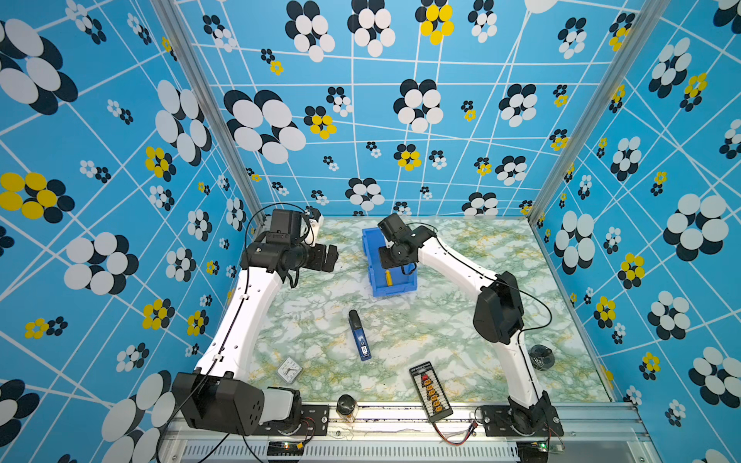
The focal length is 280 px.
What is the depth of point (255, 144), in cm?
100.5
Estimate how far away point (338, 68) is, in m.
0.825
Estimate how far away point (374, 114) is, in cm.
92.7
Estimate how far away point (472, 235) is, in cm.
116.4
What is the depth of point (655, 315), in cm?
71.3
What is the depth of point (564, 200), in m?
1.060
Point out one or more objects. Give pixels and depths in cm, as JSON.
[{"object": "red and black cable", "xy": [474, 424], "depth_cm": 73.8}, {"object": "small white square clock", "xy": [289, 370], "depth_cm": 81.5}, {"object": "aluminium front rail", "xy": [445, 432], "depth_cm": 73.5}, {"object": "small dark glass jar", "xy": [346, 406], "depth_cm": 67.8}, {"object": "aluminium corner frame post", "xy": [166, 10], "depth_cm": 69.0}, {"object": "right aluminium corner post", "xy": [653, 11], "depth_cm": 68.7}]
